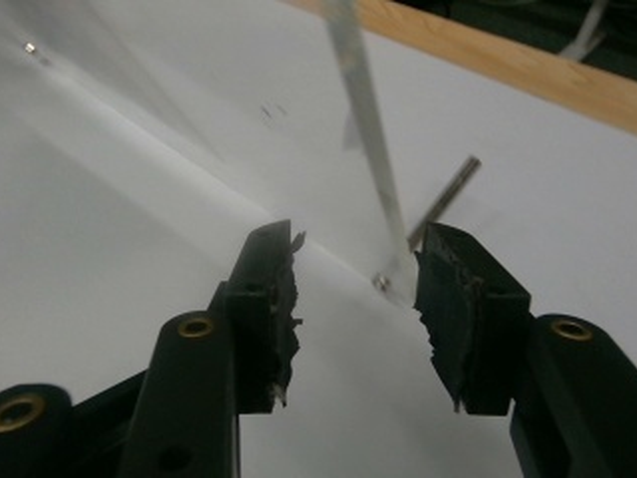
Query: Of the two, the surface at x=502, y=385 and the surface at x=116, y=353, which is closest to the camera?
Result: The surface at x=502, y=385
Query: Find the depth of the small metal pin @ x=444, y=200. Answer in millimetres. Not visible? Then just say 'n/a'.
Result: 227 mm
Query: Camera-to-surface at x=604, y=435 range (millimetres)?
Result: 50 mm
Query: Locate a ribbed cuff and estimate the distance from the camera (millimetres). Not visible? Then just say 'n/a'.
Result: n/a
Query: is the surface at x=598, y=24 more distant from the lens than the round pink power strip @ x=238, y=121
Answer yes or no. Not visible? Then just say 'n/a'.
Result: n/a
